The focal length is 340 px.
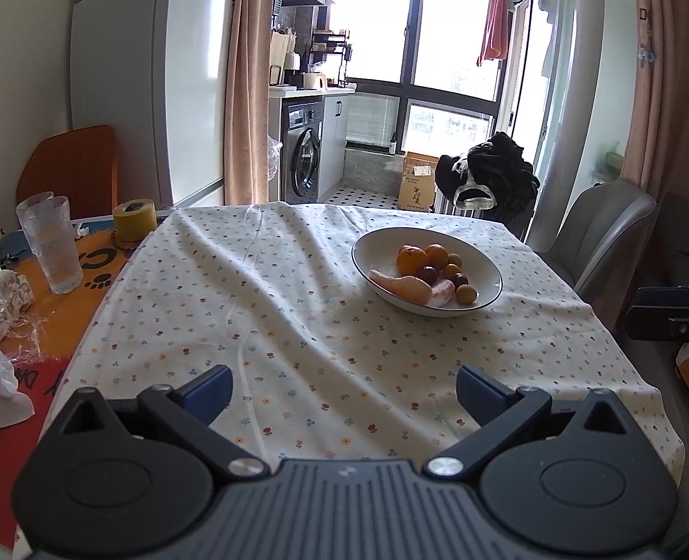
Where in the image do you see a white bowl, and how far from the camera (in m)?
[483, 265], 0.468 m

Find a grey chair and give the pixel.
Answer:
(597, 238)

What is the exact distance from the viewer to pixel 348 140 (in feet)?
9.534

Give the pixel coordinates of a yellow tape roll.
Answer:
(134, 220)

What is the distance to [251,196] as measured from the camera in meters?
1.373

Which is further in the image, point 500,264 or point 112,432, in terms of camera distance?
point 500,264

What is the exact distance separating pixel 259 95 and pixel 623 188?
1.494 m

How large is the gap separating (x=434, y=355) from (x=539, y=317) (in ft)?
0.649

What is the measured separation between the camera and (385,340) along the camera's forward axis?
1.202 ft

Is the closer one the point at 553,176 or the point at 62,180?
the point at 62,180

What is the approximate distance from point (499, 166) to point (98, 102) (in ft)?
5.084

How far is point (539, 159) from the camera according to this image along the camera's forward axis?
146.6 centimetres

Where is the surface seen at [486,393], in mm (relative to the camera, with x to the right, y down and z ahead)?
(50, 40, 107)

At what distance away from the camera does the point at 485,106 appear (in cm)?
241.7

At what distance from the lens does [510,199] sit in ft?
4.041

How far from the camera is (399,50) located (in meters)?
2.407

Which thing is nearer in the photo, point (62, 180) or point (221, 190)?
point (62, 180)

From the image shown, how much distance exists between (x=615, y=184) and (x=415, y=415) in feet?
4.343

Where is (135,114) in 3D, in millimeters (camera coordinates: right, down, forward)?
(-665, -529, 841)

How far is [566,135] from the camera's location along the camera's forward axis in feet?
3.632
